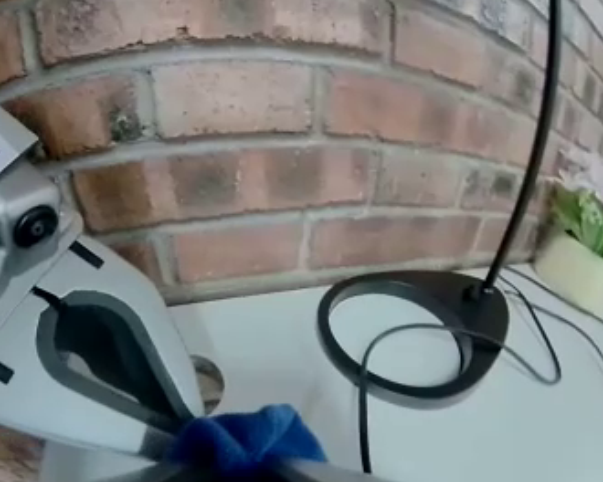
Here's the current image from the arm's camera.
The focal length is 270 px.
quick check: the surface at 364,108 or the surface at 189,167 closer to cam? The surface at 189,167
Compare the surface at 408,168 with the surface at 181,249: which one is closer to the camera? The surface at 181,249
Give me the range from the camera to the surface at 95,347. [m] 0.105 meters
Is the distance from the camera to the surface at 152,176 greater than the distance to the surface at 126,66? Yes
